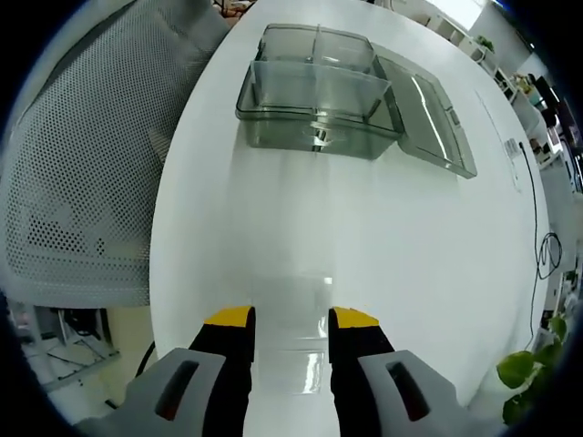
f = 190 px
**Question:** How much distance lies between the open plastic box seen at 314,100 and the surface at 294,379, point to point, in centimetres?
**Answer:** About 25 cm, straight-line.

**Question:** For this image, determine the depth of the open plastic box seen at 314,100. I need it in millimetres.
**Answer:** Estimated at 152 mm.

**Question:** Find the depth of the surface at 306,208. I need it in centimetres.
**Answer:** It's about 14 cm away.

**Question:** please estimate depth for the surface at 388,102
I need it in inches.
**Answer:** Around 5 in.

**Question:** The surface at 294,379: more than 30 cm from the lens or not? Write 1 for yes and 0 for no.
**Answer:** 0

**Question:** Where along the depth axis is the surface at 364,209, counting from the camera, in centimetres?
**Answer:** Its depth is about 15 cm.

